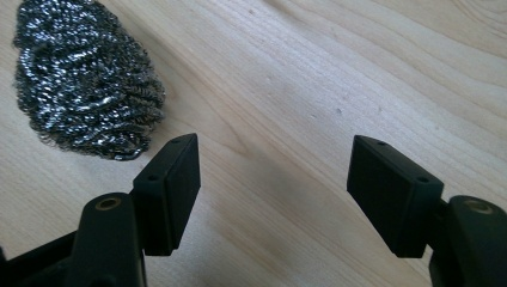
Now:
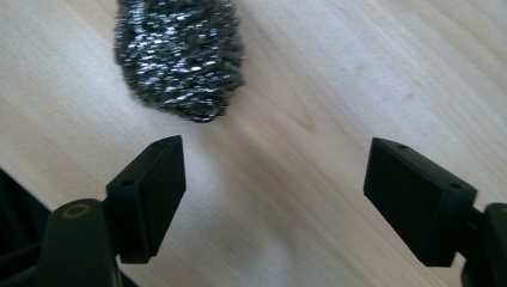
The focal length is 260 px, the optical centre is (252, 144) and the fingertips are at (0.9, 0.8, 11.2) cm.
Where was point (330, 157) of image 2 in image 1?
[270, 180]
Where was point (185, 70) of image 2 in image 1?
[84, 108]
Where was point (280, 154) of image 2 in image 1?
[218, 184]
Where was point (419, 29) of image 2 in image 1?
[335, 49]
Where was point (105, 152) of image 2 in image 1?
[40, 206]
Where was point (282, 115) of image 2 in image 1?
[216, 144]
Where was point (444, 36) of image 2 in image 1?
[359, 52]
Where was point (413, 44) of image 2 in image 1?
[331, 63]
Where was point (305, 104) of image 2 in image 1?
[237, 131]
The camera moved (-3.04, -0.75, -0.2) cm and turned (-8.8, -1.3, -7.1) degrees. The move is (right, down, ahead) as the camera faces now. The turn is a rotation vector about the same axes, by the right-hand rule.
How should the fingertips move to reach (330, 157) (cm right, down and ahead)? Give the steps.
Match in image 1: (270, 180)
Lens distortion: small
With the camera's turn undone = (270, 180) rotated by (8.8, 1.3, 7.1) degrees = (274, 142)
Parallax in x = 274 − 330 = -56 px
Pixels from centre = 274 − 252 = 22 px
Depth = (focal length × move right − pixels from centre × move ahead) ÷ parallax = (260 × (-3.04) − 22 × (-0.2)) ÷ (-56) = (-790.4 − (-4.4)) ÷ (-56) = -786 ÷ (-56) = 14.0 cm
Right of the camera = (x − centre x) × depth ÷ focal length = (330 − 252) × 14.0 ÷ 260 = 4.2 cm
Down from the camera = (y − centre y) × depth ÷ focal length = (157 − 144) × 14.0 ÷ 260 = 0.7 cm
Offset = (right, down, depth) − fingertips = (4.2, 0.7, 14.0) − (0.9, 0.8, 11.2) = (3.3, -0.1, 2.8) cm
If I closed now, would that point be between the fingertips? no
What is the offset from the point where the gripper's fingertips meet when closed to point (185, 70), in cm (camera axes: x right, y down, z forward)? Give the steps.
Match in image 1: (84, 108)
Lens distortion: small
With the camera's turn undone = (84, 108) rotated by (8.8, 1.3, 7.1) degrees = (94, 46)
Parallax in x = 94 − 185 = -91 px
Pixels from centre = 94 − 252 = -158 px
Depth = (focal length × move right − pixels from centre × move ahead) ÷ parallax = (260 × (-3.04) − (-158) × (-0.2)) ÷ (-91) = (-790.4 − 31.6) ÷ (-91) = -822 ÷ (-91) = 9.0 cm
Right of the camera = (x − centre x) × depth ÷ focal length = (185 − 252) × 9.0 ÷ 260 = -2.3 cm
Down from the camera = (y − centre y) × depth ÷ focal length = (70 − 144) × 9.0 ÷ 260 = -2.6 cm
Offset = (right, down, depth) − fingertips = (-2.3, -2.6, 9.0) − (0.9, 0.8, 11.2) = (-3.2, -3.4, -2.2) cm
If I closed now, would that point be between the fingertips? no
